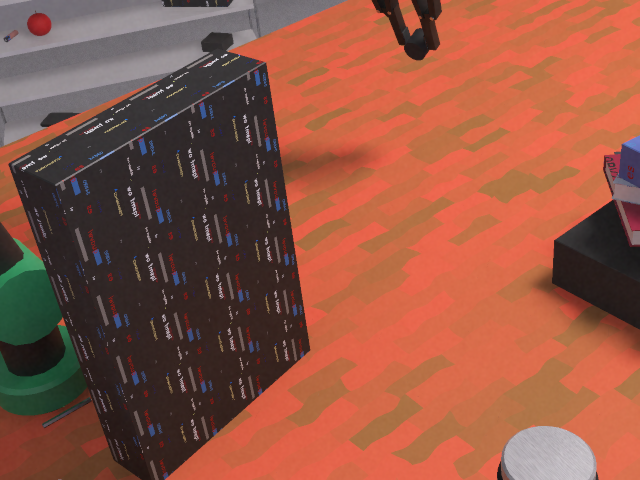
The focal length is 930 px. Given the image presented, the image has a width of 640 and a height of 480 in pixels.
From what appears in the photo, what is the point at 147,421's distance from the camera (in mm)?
762

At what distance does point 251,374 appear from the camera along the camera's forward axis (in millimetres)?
854

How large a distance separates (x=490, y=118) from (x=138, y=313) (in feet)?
2.251

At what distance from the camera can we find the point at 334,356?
908 mm

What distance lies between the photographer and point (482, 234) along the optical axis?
3.418 feet

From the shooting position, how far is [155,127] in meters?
0.667

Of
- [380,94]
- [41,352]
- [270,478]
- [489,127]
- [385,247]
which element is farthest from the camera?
[380,94]

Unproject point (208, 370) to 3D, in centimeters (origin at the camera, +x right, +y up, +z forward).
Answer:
(-9.6, -11.3, 80.3)

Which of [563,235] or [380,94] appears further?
[380,94]

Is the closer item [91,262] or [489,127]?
[91,262]

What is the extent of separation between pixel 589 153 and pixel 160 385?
2.131 ft

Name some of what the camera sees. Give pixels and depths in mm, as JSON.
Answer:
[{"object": "box", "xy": [171, 256], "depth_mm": 722}]

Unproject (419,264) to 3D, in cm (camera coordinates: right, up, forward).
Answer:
(10.8, -2.7, 101.0)

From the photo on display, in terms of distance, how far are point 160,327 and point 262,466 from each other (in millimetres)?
163

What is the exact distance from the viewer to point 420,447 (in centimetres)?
80.4

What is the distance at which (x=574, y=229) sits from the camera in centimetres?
93.7

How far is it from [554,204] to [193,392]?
0.500 meters

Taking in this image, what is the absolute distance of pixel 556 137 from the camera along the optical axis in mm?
1192
